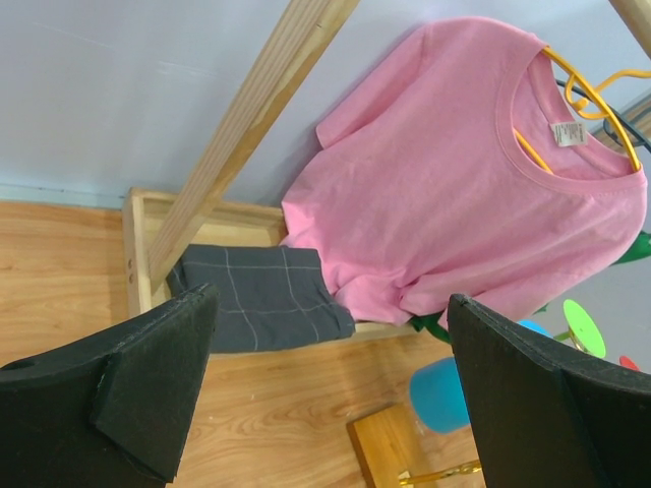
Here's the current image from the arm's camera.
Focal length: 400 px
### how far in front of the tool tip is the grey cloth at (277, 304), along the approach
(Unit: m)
0.229 m

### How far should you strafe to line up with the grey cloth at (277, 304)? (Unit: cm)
Left 8.5 cm

